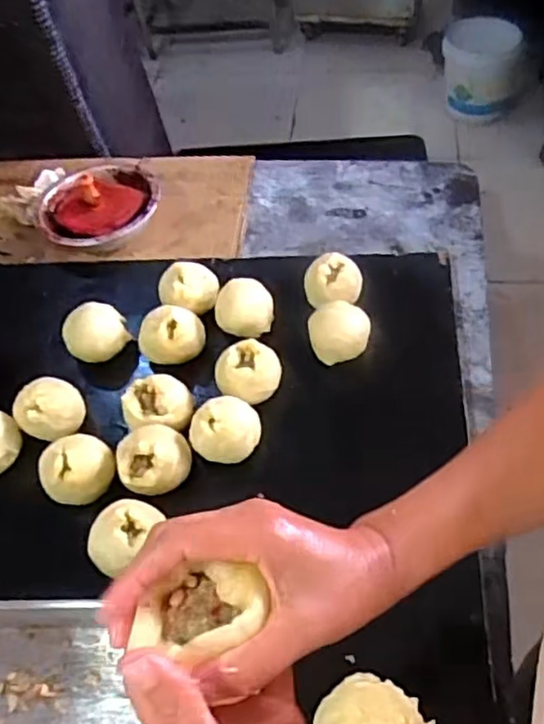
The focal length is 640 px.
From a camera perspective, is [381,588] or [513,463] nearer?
[381,588]

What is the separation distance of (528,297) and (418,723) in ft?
4.813

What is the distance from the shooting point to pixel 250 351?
0.774 m

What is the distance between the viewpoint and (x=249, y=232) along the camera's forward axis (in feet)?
3.341

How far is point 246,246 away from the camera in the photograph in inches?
39.28

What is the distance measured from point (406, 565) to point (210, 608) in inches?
4.20

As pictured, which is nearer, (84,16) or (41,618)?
(41,618)

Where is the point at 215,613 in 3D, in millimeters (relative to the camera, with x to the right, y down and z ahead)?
(-24, 120, 304)

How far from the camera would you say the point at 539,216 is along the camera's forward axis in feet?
6.430

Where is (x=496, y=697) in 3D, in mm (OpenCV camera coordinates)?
(211, 311, 563)

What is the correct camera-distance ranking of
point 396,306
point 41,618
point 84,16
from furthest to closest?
point 84,16 → point 396,306 → point 41,618

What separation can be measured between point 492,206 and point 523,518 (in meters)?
1.863

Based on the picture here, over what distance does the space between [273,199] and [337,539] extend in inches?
31.88

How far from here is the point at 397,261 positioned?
2.993ft

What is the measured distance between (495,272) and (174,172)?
108.6cm

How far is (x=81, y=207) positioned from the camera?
3.318 feet

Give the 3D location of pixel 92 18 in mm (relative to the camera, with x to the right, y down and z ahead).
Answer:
(-314, -623, 1238)

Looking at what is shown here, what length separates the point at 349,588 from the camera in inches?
12.42

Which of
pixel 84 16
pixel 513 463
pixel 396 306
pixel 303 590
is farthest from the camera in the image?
pixel 84 16

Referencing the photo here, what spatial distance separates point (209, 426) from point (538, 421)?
1.336ft

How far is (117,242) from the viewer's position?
1.009 metres

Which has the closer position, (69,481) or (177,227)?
(69,481)

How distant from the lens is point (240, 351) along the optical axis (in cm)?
77.3
